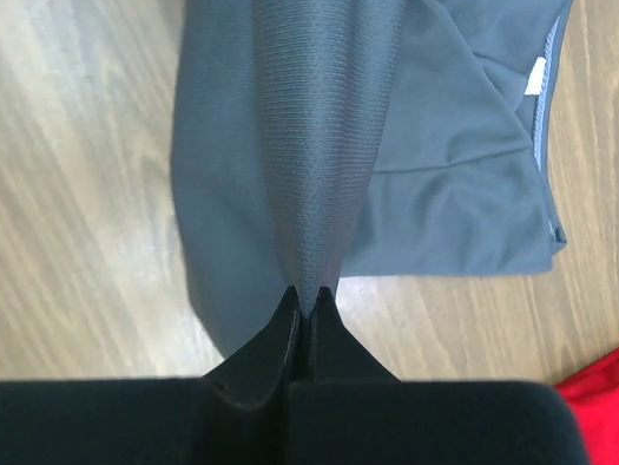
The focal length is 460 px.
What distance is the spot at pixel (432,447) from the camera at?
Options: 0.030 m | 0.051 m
0.030 m
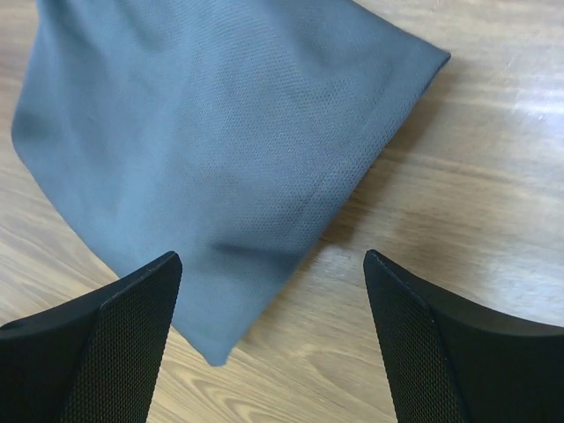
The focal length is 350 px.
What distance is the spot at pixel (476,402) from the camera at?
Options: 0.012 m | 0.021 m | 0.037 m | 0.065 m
0.065 m
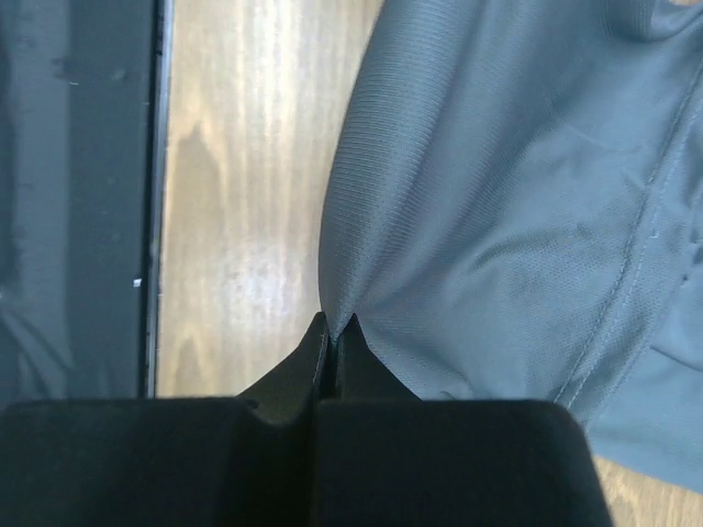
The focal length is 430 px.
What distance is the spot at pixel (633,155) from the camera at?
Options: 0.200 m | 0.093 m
0.200 m
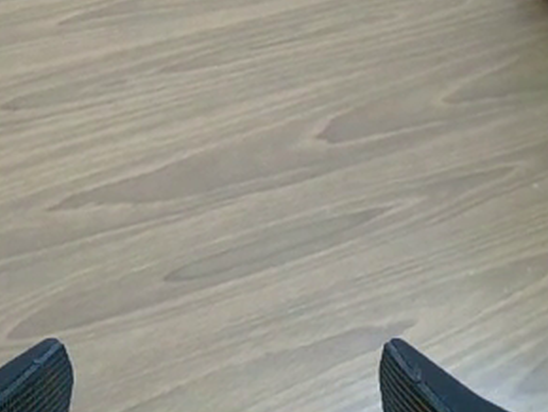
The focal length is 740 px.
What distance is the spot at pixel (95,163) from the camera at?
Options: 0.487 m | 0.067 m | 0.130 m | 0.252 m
0.487 m
